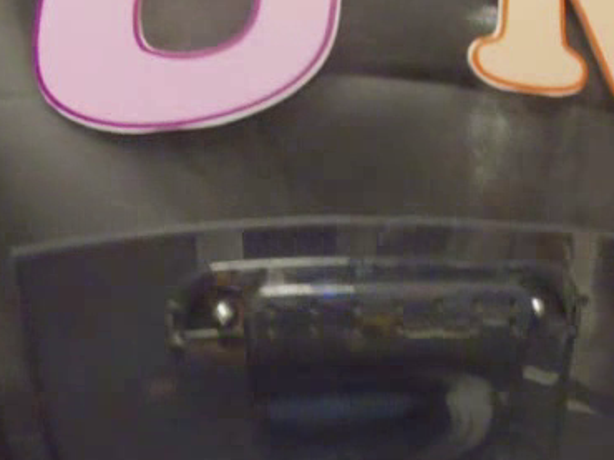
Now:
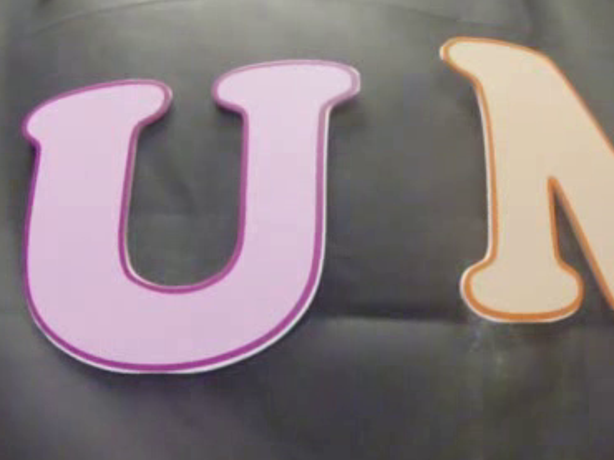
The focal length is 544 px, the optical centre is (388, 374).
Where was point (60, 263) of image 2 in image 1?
[71, 44]
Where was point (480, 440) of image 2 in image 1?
[478, 200]
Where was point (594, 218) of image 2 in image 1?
[604, 19]
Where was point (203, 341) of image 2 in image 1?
[216, 97]
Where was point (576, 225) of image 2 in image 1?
[585, 20]
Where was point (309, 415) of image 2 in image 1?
[315, 167]
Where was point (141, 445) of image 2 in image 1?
[153, 201]
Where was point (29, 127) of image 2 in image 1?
out of view
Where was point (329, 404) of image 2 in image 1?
[335, 156]
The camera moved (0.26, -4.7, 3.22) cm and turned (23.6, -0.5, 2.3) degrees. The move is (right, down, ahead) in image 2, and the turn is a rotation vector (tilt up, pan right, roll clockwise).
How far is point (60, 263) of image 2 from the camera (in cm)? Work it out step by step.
Match in image 1: (71, 44)
Lens distortion: too large to triangulate
Depth ≈ 38.2 cm
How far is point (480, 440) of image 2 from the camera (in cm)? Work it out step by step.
Match in image 1: (478, 200)
Lens distortion: too large to triangulate
Depth ≈ 44.9 cm
